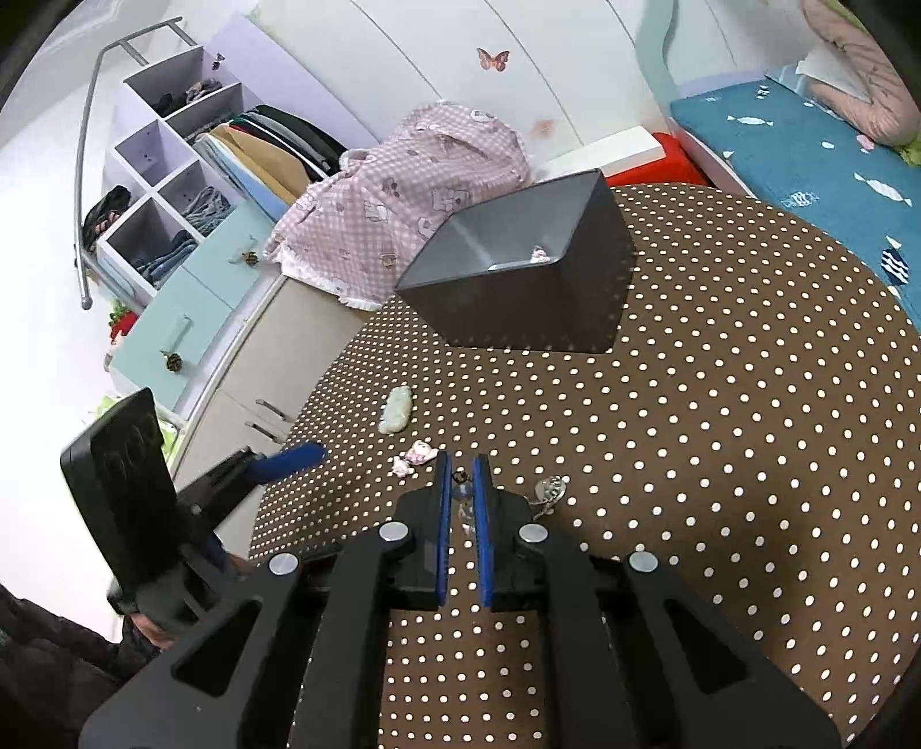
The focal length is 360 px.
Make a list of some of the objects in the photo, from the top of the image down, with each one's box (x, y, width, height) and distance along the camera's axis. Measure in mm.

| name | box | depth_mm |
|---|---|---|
| pink checkered cloth | [264, 102, 266, 209] | 852 |
| red cushion | [606, 133, 104, 54] | 835 |
| dark gray storage box | [396, 171, 240, 182] | 154 |
| folded clothes | [182, 186, 51, 51] | 909 |

